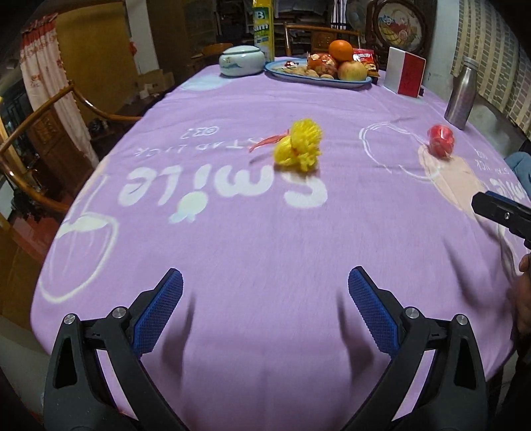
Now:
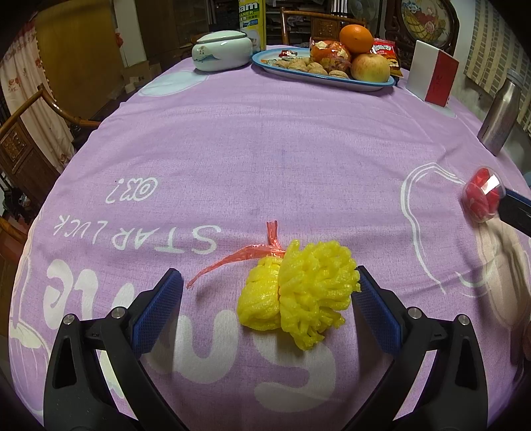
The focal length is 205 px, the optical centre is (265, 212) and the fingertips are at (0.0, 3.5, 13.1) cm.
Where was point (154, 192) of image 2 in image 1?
[218, 131]
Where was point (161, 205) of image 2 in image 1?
[225, 135]
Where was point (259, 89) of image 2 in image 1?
[272, 87]
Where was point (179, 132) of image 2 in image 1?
[226, 107]
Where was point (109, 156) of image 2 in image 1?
[176, 119]
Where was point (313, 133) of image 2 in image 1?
[310, 108]
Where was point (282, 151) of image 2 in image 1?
[292, 115]
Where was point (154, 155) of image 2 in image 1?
[212, 117]
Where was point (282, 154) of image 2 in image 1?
[292, 116]
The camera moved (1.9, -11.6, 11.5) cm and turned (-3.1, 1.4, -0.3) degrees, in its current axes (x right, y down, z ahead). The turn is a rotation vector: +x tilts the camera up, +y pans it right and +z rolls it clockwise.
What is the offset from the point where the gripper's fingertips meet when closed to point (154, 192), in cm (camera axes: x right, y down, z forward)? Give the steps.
Match in image 1: (218, 131)
Lens distortion: too large to triangulate
Estimated depth ~ 15.0 cm
Right of the camera ~ -9.1 cm
Down from the camera ~ -1.7 cm
Offset = (right, down, depth) - fingertips = (-9.1, -1.7, 15.0) - (0.0, 3.5, 13.1) = (-9.1, -5.2, 1.9) cm
If I closed now, would that point be between the fingertips? no
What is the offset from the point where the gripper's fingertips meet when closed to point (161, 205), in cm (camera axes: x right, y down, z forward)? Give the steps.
Match in image 1: (225, 135)
Lens distortion: too large to triangulate
Estimated depth ~ 14.1 cm
Right of the camera ~ -7.9 cm
Down from the camera ~ -0.5 cm
Offset = (right, down, depth) - fingertips = (-7.9, -0.5, 14.1) - (0.0, 3.5, 13.1) = (-7.9, -4.0, 1.0) cm
If I closed now, would that point be between the fingertips? no
